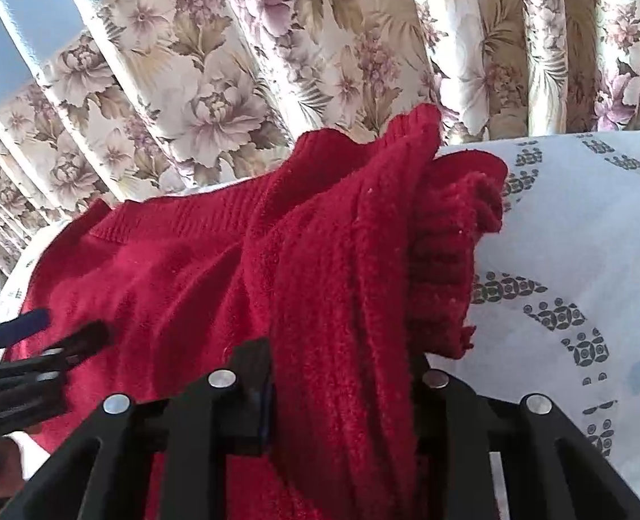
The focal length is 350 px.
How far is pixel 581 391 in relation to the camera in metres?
0.128

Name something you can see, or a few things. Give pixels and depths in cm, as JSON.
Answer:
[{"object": "red sweater", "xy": [345, 273], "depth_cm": 9.4}, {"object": "ribbed cuff", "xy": [453, 251], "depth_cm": 11.5}]

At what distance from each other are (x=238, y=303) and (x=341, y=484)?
0.137m

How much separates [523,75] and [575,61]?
0.324 feet

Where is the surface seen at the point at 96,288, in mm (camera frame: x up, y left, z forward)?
(-28, 186, 249)

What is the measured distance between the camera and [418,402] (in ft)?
0.265

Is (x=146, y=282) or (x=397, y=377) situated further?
(x=146, y=282)

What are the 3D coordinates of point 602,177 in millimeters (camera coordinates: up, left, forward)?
(54, -204, 186)

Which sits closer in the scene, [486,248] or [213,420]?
[213,420]

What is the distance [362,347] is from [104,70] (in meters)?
0.691

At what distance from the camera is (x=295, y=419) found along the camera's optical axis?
0.264ft

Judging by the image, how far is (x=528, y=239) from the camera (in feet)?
0.620

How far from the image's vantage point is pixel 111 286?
0.243m

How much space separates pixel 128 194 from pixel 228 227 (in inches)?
21.61

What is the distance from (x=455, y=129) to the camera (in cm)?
38.5

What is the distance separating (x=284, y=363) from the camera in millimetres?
88

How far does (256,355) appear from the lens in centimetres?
9.5

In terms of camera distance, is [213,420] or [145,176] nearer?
[213,420]
